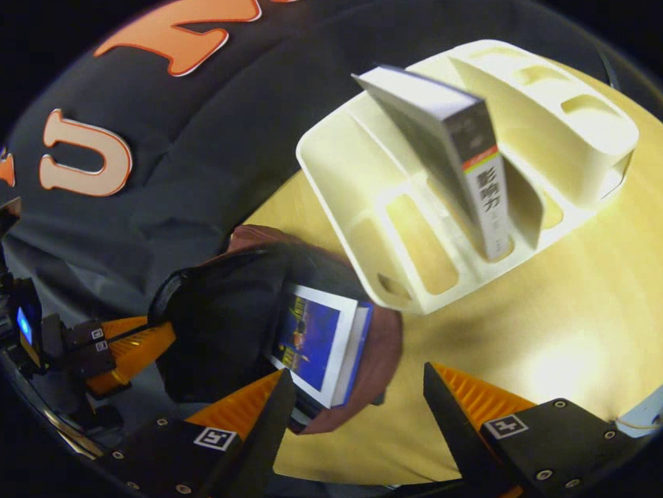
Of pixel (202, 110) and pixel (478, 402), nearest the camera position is pixel (478, 402).
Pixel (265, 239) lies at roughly 40.4 cm from the camera.
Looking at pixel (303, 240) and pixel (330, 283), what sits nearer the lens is pixel (330, 283).
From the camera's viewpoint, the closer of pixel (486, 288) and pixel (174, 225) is pixel (486, 288).
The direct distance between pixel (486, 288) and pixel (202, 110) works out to 54.5 cm.
